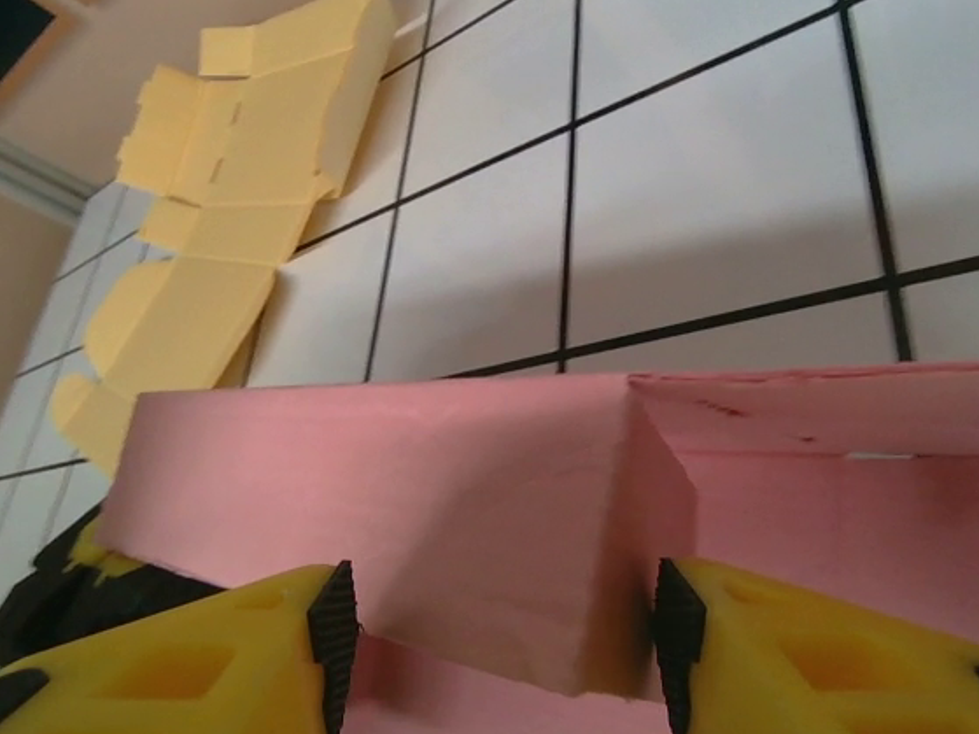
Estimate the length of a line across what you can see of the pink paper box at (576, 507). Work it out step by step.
Physical span ≈ 3.9 cm
Endpoints: (573, 378), (582, 691)
Apparent span = √((582 - 573)² + (691 - 378)²) = 313 px
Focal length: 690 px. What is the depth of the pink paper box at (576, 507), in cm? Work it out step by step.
Distance = focal length × physical span / apparent span = 690 × 3.9 / 313 = 8.6 cm
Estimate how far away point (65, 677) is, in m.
0.062
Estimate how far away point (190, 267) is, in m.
0.462
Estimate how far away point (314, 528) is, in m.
0.116
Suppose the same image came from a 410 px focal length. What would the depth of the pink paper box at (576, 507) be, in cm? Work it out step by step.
Distance = focal length × physical span / apparent span = 410 × 3.9 / 313 = 5.1 cm
